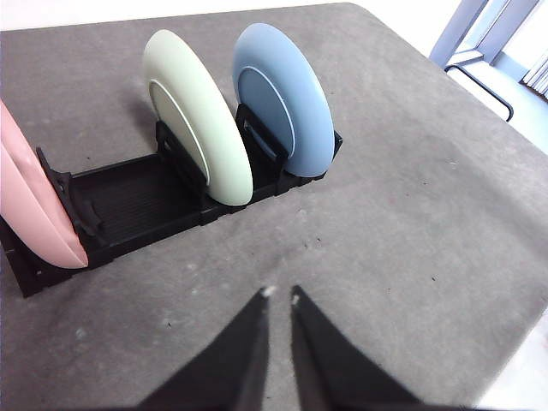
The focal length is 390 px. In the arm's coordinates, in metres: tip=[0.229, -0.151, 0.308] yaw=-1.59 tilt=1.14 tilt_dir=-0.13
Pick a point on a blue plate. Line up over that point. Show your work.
Blue plate: at (275, 79)
Where the gripper would land: below the picture
Error right in the picture ≈ 0.016 m
Error up in the picture ≈ 0.317 m
Picture right, in the arm's axes = (cos(yaw), sin(yaw)) = (cos(-1.59), sin(-1.59)) = (-0.019, -1.000)
Picture up, in the arm's axes = (-sin(yaw), cos(yaw)) = (1.000, -0.019)
Move = error right × picture right + error up × picture up = 0.016 × (-0.019, -1.000) + 0.317 × (1.000, -0.019) = (0.317, -0.022) m
New position = tip + move = (0.229, -0.151) + (0.317, -0.022) = (0.546, -0.173) m
Length of the move = √(0.317² + (-0.022)²) = 0.318 m
Lined up already (within 0.02 m)? 0.318 ≥ 0.02, so no
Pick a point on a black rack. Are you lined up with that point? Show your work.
Black rack: at (124, 205)
Where the gripper would land: below the picture
Error right in the picture ≈ -0.127 m
Error up in the picture ≈ 0.253 m
Picture right, in the arm's axes = (cos(yaw), sin(yaw)) = (cos(-1.59), sin(-1.59)) = (-0.019, -1.000)
Picture up, in the arm's axes = (-sin(yaw), cos(yaw)) = (1.000, -0.019)
Move = error right × picture right + error up × picture up = -0.127 × (-0.019, -1.000) + 0.253 × (1.000, -0.019) = (0.255, 0.122) m
New position = tip + move = (0.229, -0.151) + (0.255, 0.122) = (0.484, -0.029) m
Length of the move = √(0.255² + 0.122²) = 0.283 m
Lined up (within 0.02 m)? 0.283 ≥ 0.02, so no
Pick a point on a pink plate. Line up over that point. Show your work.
Pink plate: at (31, 207)
Where the gripper would land: below the picture
Error right in the picture ≈ -0.145 m
Error up in the picture ≈ 0.119 m
Picture right, in the arm's axes = (cos(yaw), sin(yaw)) = (cos(-1.59), sin(-1.59)) = (-0.019, -1.000)
Picture up, in the arm's axes = (-sin(yaw), cos(yaw)) = (1.000, -0.019)
Move = error right × picture right + error up × picture up = -0.145 × (-0.019, -1.000) + 0.119 × (1.000, -0.019) = (0.122, 0.143) m
New position = tip + move = (0.229, -0.151) + (0.122, 0.143) = (0.351, -0.008) m
Length of the move = √(0.122² + 0.143²) = 0.188 m
Lined up already (within 0.02 m)? 0.188 ≥ 0.02, so no
